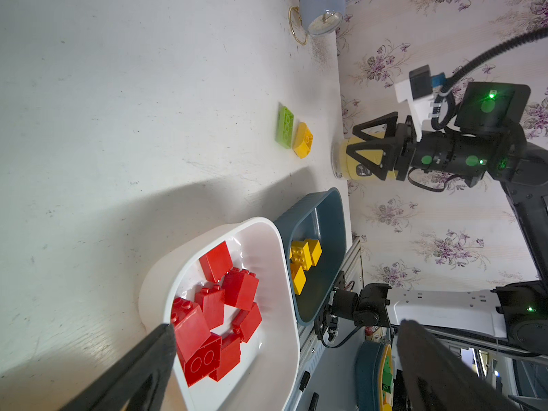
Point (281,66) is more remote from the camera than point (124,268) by 209mm.
